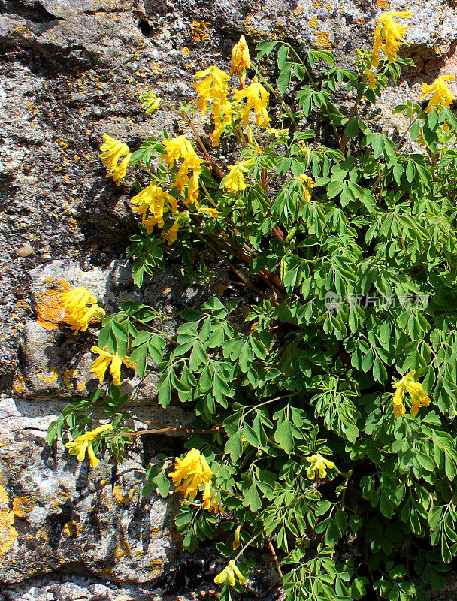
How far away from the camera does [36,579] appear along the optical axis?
2164mm

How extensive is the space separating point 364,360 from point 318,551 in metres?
0.76

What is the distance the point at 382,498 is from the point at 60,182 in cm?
188

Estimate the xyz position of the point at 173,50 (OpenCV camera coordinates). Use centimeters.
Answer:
(-26, -116, 226)

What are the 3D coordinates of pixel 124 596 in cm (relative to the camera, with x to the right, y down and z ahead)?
(-46, 132, 216)

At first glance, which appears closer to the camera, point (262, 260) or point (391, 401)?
point (391, 401)

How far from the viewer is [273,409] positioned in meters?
2.22

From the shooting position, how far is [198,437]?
79.5 inches

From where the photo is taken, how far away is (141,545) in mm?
2166

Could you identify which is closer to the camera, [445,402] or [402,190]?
[445,402]

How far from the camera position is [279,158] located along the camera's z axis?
201cm

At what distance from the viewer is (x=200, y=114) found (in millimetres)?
2262

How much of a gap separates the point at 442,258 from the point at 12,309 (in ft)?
6.06

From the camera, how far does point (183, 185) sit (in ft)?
5.99

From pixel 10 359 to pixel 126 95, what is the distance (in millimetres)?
1305

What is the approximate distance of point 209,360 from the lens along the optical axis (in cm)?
187

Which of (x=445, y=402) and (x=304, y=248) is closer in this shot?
(x=445, y=402)

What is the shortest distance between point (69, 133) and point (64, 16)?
20.2 inches

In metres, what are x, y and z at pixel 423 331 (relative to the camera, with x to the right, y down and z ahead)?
(0.71, 0.11, 1.77)

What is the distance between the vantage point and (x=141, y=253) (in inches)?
80.0

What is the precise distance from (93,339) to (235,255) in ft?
2.47
